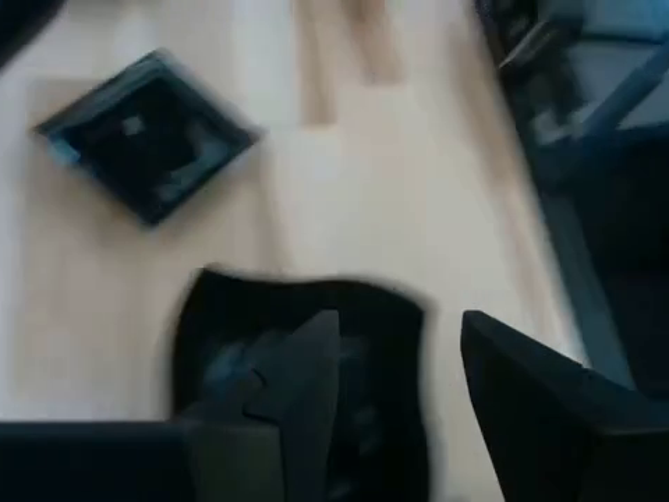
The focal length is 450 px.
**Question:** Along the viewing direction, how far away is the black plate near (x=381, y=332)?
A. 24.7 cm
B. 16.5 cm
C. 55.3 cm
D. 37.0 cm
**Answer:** B. 16.5 cm

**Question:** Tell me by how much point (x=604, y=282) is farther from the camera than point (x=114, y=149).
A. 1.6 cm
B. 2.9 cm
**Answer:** B. 2.9 cm

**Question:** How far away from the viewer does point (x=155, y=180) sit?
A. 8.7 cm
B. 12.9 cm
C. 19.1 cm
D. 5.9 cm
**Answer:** C. 19.1 cm

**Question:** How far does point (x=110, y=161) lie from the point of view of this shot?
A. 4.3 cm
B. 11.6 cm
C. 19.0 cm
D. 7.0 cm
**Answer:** C. 19.0 cm

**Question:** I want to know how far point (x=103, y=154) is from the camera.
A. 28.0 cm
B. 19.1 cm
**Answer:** B. 19.1 cm

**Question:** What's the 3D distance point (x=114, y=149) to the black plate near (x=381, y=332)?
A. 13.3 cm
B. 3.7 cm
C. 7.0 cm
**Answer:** A. 13.3 cm

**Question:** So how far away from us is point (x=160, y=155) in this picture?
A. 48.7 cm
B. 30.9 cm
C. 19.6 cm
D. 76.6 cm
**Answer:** C. 19.6 cm

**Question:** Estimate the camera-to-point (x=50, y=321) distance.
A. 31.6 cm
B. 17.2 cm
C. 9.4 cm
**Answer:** B. 17.2 cm

